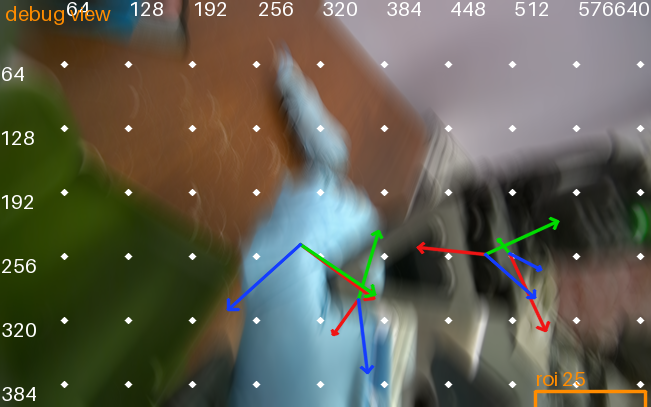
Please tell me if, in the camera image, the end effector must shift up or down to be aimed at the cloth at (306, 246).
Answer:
Up, toward the cloth at (306, 246).
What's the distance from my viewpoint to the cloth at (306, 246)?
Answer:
I'd say 9.5 cm.
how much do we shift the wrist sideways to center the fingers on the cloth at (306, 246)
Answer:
For the cloth at (306, 246): 0.9 cm left.
